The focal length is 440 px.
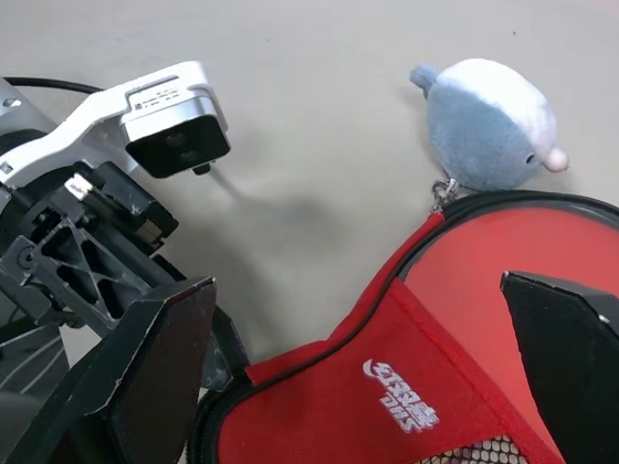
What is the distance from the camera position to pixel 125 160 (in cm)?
18.4

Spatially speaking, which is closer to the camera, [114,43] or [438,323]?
[438,323]

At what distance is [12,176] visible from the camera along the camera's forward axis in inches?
5.98

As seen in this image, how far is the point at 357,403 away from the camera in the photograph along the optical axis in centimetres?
18.0

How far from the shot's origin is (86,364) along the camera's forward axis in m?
0.065

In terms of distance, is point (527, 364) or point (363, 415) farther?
point (363, 415)

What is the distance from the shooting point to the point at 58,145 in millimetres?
157

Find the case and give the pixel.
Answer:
[447, 389]

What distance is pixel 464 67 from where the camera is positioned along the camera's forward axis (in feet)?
0.745

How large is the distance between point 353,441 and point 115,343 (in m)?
0.130

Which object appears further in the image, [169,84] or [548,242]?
[548,242]

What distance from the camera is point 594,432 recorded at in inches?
2.78

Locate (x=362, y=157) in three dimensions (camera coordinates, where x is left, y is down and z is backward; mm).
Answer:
(-33, -46, -273)

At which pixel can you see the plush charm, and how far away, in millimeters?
(490, 123), 215 millimeters

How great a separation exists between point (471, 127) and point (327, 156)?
0.088 meters

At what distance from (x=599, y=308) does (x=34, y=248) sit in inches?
6.07

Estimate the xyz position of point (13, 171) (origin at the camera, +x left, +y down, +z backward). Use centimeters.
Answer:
(10.4, -2.1, -15.2)

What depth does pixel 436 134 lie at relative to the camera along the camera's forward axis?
246 millimetres

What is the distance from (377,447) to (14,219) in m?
0.161
